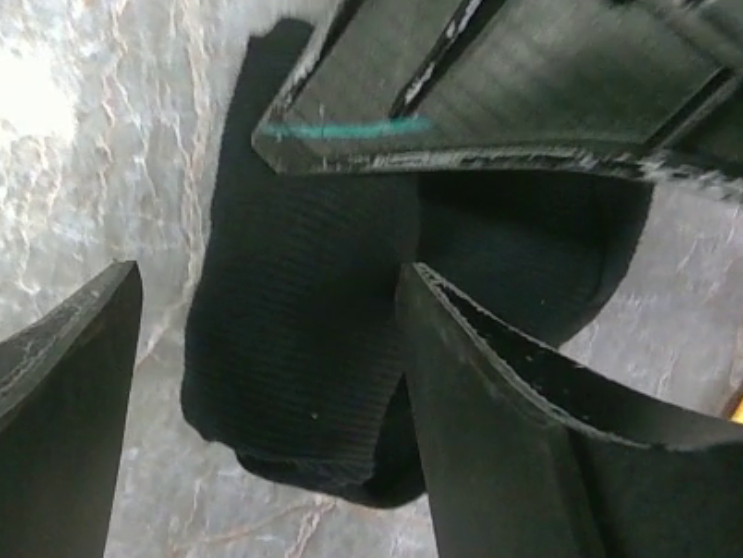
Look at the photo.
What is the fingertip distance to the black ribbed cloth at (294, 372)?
approximately 2.6 cm
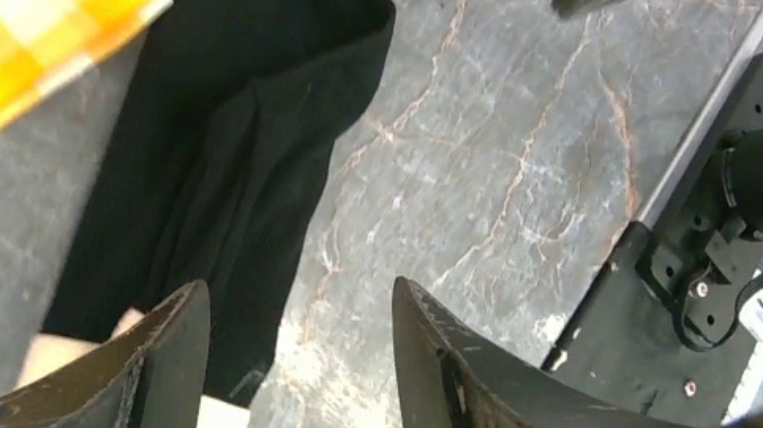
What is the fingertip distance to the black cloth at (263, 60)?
approximately 13.9 cm
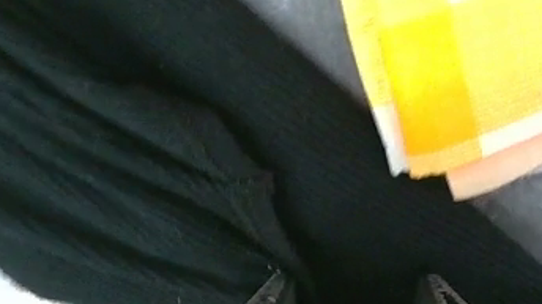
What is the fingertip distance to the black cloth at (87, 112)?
approximately 7.1 cm
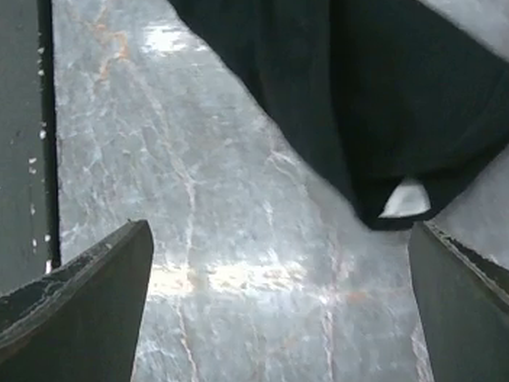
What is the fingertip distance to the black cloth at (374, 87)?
approximately 11.7 cm
